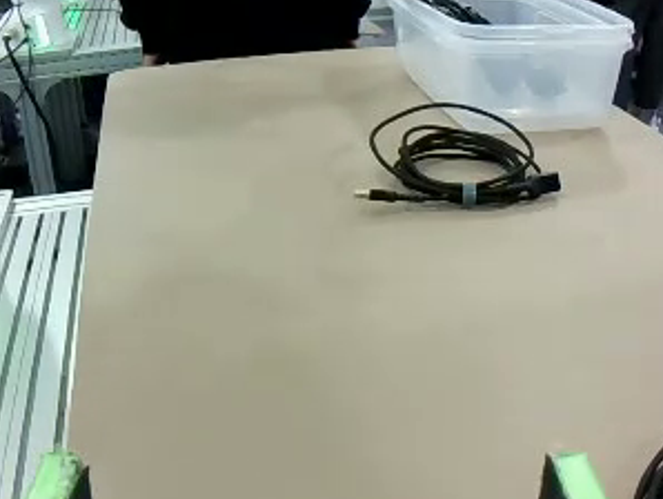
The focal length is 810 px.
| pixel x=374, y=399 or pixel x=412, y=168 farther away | Pixel x=412, y=168. |
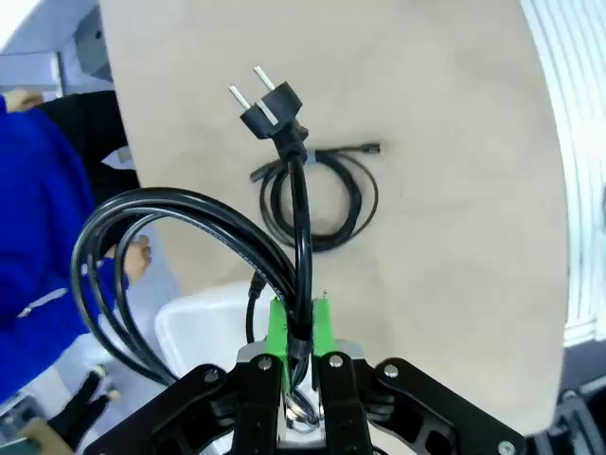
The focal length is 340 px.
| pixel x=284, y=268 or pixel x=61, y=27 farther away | Pixel x=61, y=27. |
